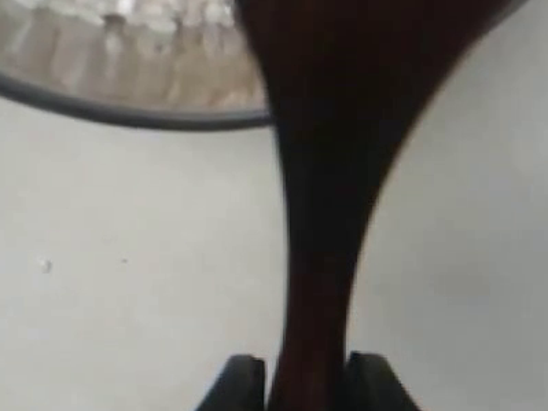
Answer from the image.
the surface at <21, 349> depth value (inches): 8.7
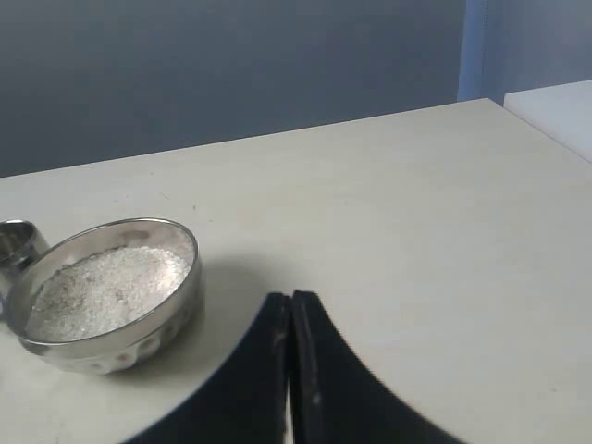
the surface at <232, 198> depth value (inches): 21.7
